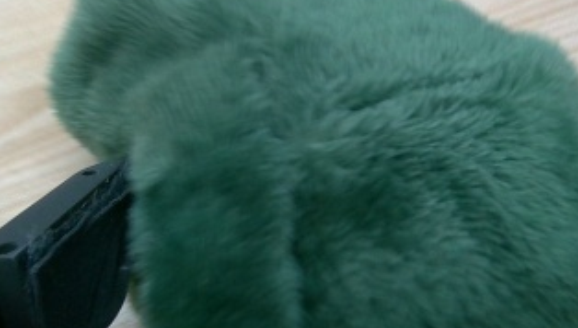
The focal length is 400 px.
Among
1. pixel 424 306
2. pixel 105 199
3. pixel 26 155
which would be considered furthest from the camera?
pixel 26 155

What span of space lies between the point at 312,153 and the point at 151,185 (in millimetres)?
25

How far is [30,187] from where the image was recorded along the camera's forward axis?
0.408ft

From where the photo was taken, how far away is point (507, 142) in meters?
0.060

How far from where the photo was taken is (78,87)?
0.279 ft

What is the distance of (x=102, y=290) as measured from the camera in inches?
2.93

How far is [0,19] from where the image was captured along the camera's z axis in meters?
0.147

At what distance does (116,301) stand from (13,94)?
0.095 meters

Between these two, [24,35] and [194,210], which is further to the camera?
[24,35]

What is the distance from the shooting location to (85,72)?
83 millimetres

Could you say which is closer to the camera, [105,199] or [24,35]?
[105,199]

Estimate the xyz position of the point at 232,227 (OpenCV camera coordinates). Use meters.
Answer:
(-0.008, 0.009, 0.056)

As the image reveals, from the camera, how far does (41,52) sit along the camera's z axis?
0.468ft

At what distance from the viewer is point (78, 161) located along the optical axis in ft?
0.421

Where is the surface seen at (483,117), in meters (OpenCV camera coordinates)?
(0.030, -0.007, 0.060)

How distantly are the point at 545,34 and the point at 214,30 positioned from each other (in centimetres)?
15.2

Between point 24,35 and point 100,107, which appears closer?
point 100,107

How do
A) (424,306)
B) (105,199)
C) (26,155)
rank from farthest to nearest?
(26,155) → (105,199) → (424,306)

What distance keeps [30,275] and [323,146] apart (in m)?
0.045

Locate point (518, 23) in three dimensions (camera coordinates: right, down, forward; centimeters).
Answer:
(9.4, -5.8, 16.0)

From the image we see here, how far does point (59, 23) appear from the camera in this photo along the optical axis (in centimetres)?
14.8

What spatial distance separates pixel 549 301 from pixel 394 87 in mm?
37

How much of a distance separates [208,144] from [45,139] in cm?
9.8
